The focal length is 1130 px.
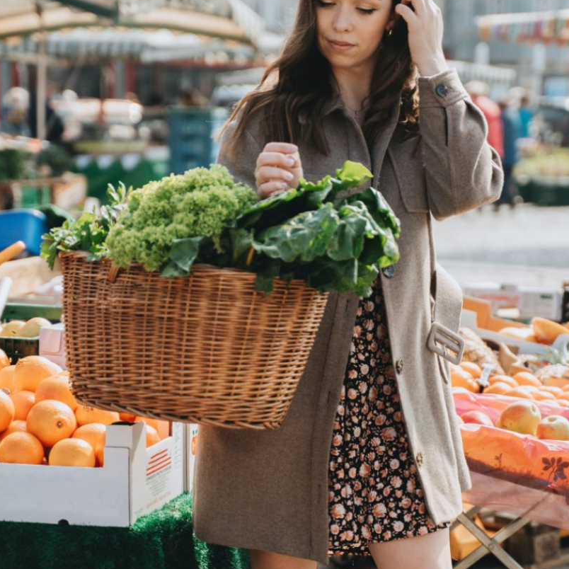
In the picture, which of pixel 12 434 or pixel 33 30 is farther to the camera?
pixel 33 30

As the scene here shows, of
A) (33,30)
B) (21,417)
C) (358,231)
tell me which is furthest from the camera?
(33,30)

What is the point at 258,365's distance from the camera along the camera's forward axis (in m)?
2.11

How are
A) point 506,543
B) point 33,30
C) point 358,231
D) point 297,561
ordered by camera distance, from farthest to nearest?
point 33,30 > point 506,543 > point 297,561 > point 358,231

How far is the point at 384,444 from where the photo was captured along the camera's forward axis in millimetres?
2397

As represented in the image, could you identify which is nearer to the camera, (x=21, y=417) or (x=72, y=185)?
(x=21, y=417)

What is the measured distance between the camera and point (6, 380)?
3.18 meters

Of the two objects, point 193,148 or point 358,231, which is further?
point 193,148

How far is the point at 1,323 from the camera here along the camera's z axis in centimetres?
421

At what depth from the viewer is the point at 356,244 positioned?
78.6 inches

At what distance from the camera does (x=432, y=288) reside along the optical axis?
253cm

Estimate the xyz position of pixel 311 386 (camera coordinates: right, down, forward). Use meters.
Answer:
(0.06, 0.21, 2.37)

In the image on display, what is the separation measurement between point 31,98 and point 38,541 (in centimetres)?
2723

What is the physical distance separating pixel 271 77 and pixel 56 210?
13.1 ft

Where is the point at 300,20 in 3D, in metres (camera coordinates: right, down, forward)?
(0.04, -0.60, 2.55)

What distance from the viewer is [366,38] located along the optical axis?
8.12ft

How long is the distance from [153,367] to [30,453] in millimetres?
745

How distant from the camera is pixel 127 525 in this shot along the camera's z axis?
259 cm

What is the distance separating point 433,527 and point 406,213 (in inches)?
26.5

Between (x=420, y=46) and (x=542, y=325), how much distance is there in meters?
2.50

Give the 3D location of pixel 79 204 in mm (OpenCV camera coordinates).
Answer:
(-2227, -866, 12242)

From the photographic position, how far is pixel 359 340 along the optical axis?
2.39 m

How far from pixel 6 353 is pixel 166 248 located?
1524 millimetres
